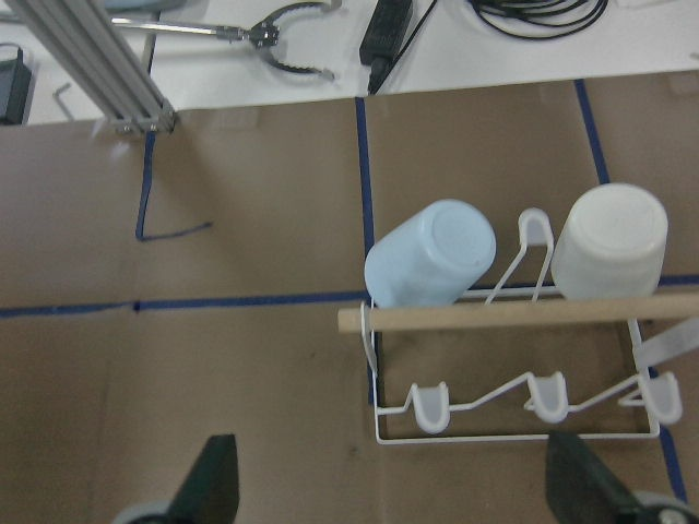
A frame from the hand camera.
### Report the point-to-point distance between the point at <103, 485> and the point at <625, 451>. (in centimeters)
44.6cm

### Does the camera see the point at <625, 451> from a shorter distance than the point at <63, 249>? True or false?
True

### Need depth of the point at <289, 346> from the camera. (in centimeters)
47.4cm

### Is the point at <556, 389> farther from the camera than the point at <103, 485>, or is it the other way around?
The point at <103, 485>

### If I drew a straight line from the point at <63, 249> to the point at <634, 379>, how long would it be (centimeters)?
56.4cm

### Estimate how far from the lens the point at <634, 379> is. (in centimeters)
42.6cm

